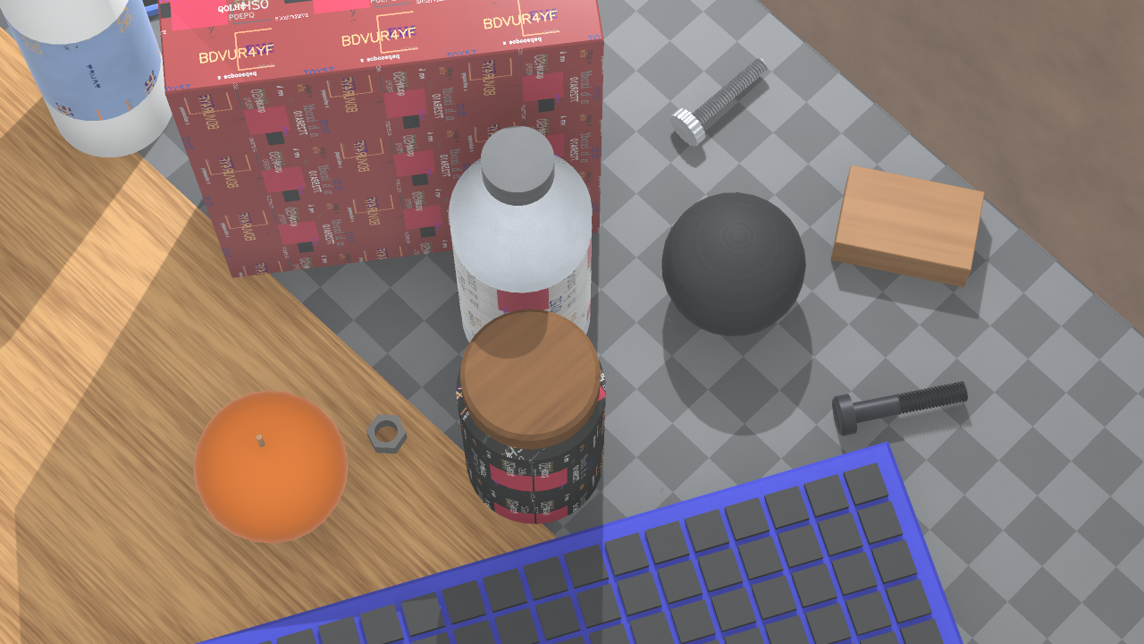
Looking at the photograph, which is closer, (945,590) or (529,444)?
(529,444)

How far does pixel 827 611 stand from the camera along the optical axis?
100.8cm

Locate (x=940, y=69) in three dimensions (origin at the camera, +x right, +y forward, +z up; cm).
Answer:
(24.2, 148.7, 16.6)

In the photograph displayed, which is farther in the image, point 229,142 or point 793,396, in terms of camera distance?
point 793,396

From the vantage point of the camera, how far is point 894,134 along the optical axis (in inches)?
43.85

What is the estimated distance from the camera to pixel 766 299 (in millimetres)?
1026

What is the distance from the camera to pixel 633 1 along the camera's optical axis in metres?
1.141

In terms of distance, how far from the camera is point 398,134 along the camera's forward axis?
3.175ft

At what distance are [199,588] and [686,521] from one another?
8.78 inches

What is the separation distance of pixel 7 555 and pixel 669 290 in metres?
0.326

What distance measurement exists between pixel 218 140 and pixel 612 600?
0.875ft

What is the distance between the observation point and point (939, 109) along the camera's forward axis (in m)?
1.527

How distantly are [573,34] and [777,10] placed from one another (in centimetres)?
71.9

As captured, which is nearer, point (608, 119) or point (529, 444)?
point (529, 444)

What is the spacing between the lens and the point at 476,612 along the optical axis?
1009 mm

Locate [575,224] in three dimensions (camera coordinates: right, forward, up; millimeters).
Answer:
(1, 957, 41)

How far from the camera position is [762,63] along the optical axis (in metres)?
1.114
